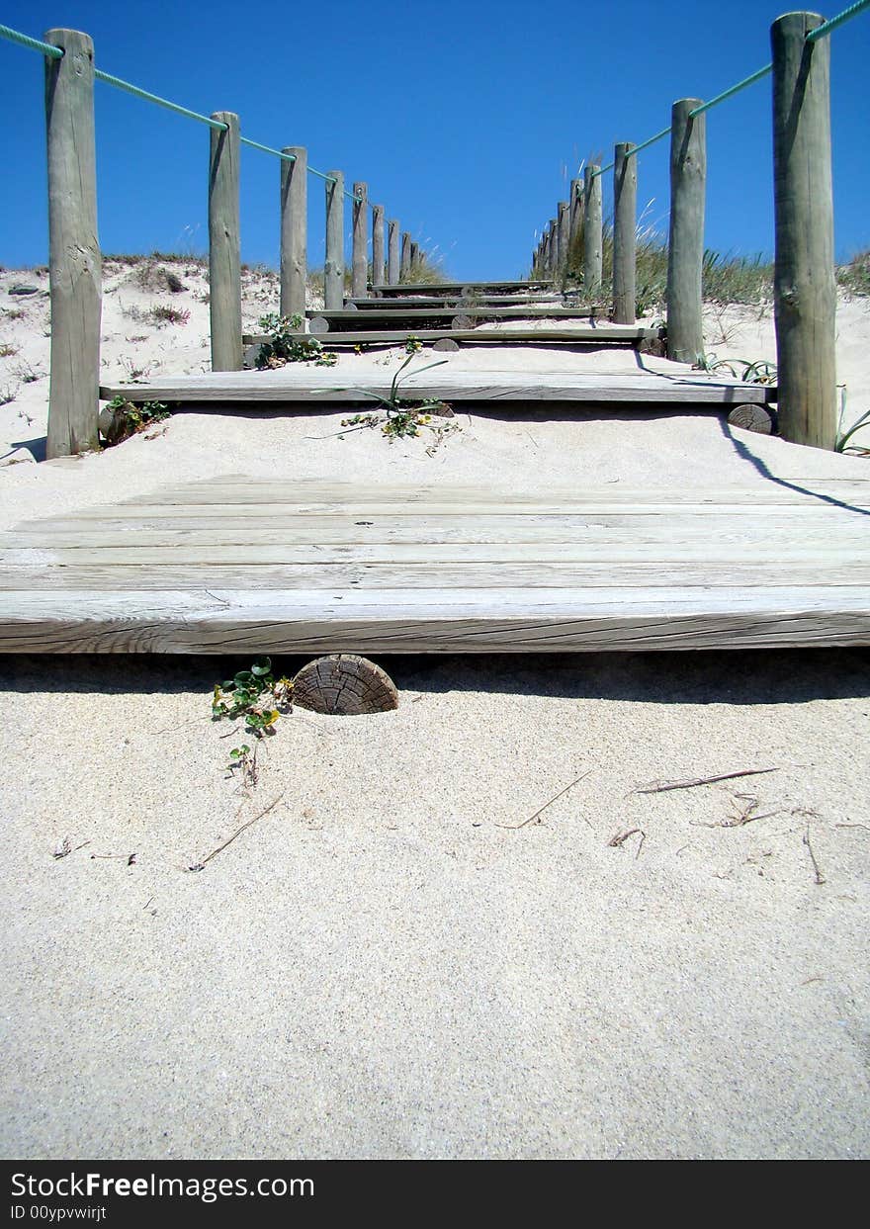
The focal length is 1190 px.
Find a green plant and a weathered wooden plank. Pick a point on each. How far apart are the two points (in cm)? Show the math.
Green plant: at (400, 408), depth ≈ 284.6 cm
Weathered wooden plank: at (444, 385), depth ≈ 283.8 cm
Offset in the image plane ≈ 11.6 cm
Depth offset = 284.6 - 283.8 = 0.8 cm
Total distance = √(offset in the image plane² + depth offset²) = √(11.6² + 0.8²) = 11.6 cm
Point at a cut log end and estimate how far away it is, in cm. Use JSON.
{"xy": [344, 686], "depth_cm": 159.4}
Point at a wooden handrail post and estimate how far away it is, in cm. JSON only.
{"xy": [804, 230], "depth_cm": 249.3}
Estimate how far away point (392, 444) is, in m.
2.753
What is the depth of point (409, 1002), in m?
1.320
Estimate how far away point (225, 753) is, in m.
1.561
